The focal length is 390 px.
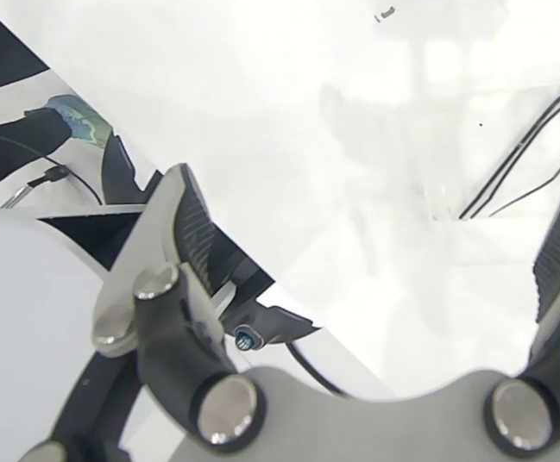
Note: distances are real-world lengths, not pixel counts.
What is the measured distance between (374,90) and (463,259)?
0.396 feet

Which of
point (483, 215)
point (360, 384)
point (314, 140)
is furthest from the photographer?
point (360, 384)

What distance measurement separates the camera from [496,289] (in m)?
0.233

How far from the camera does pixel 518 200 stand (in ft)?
0.645

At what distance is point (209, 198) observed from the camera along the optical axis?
1.025 feet

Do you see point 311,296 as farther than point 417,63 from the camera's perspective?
Yes

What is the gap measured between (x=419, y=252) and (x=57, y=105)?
1.240m

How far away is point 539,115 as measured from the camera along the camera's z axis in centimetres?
16.7

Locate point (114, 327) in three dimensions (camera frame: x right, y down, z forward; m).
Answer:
(-0.031, 0.017, 0.095)

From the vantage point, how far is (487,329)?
252mm

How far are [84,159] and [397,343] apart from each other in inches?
52.00

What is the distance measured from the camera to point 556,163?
17.6cm

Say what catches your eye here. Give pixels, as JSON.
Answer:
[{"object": "clear tray", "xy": [466, 130]}]

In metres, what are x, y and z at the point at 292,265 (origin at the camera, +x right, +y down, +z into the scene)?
(0.013, 0.022, 0.306)

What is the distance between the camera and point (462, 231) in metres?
0.224

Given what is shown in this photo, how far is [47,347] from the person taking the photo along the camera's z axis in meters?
0.334

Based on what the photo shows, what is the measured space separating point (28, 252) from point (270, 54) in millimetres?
239

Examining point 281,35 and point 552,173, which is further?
point 281,35
